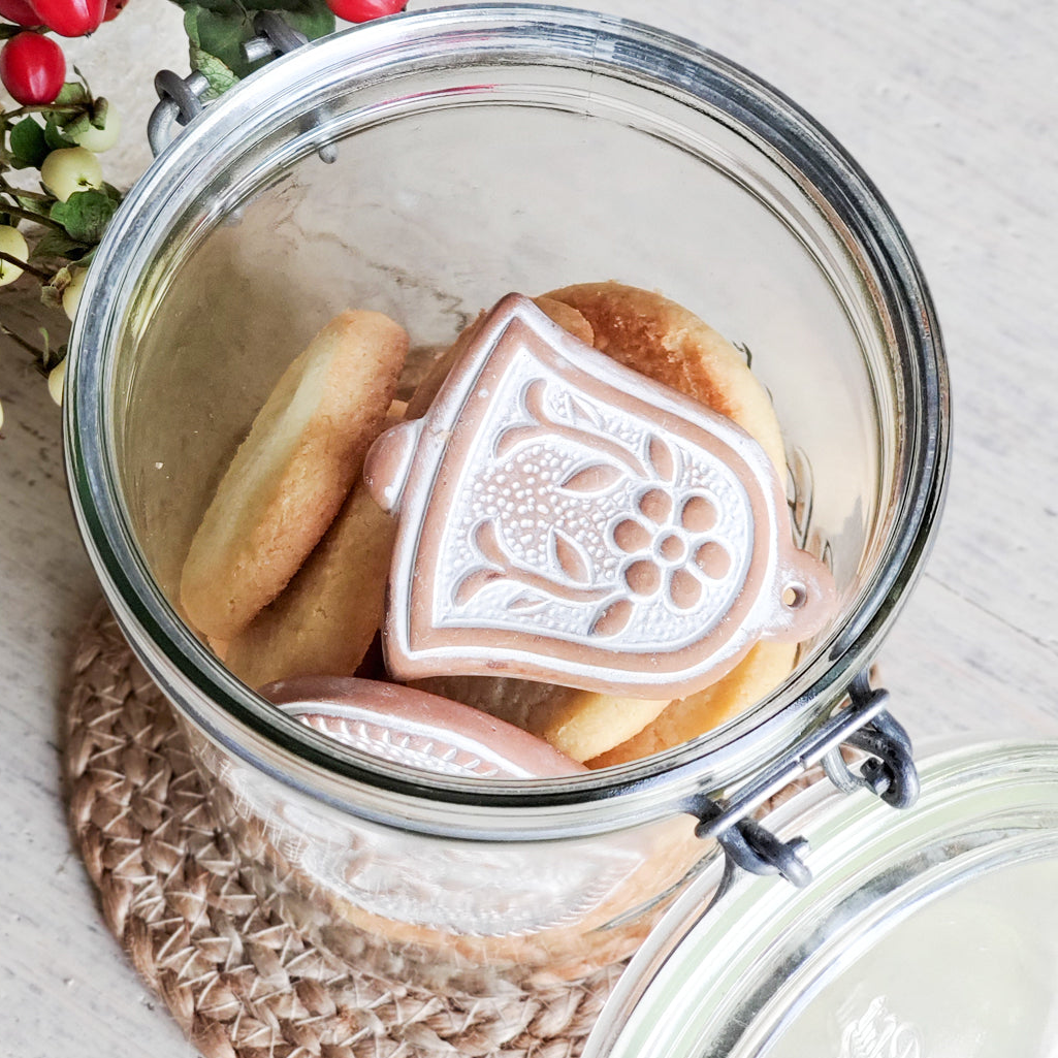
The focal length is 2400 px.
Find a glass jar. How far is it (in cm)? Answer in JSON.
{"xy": [429, 250], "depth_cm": 38.7}
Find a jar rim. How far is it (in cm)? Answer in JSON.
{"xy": [402, 783], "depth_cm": 30.0}
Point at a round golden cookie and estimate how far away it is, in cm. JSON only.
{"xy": [292, 471], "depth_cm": 34.6}
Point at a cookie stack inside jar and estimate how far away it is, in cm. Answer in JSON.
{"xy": [518, 574], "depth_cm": 33.1}
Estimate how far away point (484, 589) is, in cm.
32.9
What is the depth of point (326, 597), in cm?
34.3
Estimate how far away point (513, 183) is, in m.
0.387
